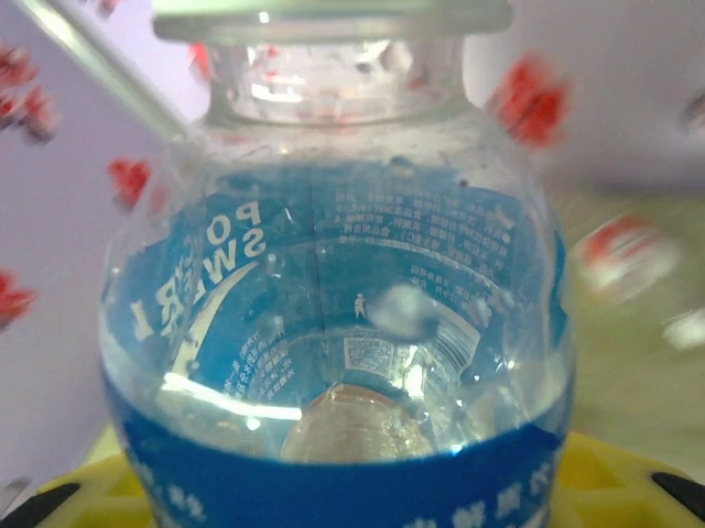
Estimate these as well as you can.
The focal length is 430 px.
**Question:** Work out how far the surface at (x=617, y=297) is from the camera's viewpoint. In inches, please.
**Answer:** 16.6

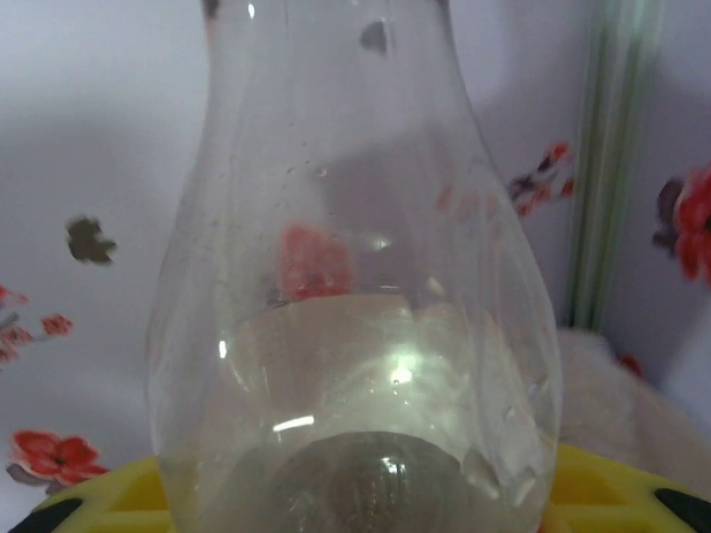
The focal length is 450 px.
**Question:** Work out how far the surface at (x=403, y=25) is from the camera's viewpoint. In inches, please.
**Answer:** 11.7

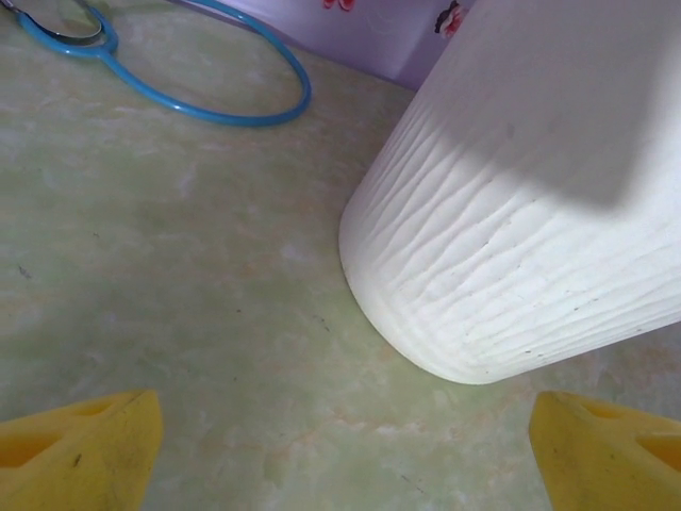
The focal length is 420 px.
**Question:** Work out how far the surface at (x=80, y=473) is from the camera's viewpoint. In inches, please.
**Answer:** 2.7

